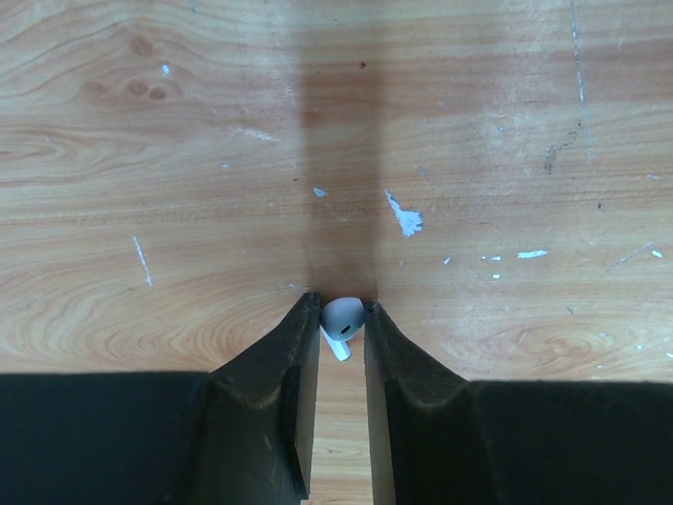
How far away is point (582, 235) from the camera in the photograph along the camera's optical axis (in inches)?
4.93

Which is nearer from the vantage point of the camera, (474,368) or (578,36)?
(578,36)

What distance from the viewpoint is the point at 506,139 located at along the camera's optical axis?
0.109 meters

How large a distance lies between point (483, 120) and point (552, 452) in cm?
9.3

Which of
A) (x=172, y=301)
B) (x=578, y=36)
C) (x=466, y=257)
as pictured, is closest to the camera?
(x=578, y=36)

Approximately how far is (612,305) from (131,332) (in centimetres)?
18.6

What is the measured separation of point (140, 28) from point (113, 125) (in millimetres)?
29

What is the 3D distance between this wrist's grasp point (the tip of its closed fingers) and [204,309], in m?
0.054

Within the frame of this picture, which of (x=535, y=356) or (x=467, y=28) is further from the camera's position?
(x=535, y=356)

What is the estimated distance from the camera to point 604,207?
0.391 ft

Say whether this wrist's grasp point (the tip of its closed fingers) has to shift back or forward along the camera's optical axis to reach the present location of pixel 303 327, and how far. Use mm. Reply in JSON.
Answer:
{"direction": "back", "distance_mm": 39}

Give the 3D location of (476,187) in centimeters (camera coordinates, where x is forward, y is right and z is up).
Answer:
(11.8, 3.9, 2.0)

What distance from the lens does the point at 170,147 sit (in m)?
0.118

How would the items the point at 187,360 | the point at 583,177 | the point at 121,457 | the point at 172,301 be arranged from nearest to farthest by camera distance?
the point at 121,457 < the point at 583,177 < the point at 172,301 < the point at 187,360

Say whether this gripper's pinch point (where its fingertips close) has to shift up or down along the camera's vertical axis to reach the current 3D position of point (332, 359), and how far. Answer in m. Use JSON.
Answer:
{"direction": "down", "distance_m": 0.025}

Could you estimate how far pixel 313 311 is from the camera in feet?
0.417

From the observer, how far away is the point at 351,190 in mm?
122

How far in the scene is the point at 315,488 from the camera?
0.250m

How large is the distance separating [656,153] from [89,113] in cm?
15.4

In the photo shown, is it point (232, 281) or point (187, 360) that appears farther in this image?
point (187, 360)

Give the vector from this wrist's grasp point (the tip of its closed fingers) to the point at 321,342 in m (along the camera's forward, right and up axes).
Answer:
(0.014, -0.008, -0.016)

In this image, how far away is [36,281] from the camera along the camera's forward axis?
15.6cm

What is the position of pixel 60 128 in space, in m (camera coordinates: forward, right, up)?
(0.117, -0.081, 0.037)

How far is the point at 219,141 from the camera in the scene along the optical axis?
0.116 metres

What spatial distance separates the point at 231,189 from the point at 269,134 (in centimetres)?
2.2

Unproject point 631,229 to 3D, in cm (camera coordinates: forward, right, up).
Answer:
(12.3, 8.7, 0.8)

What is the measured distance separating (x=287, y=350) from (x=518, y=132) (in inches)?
3.20
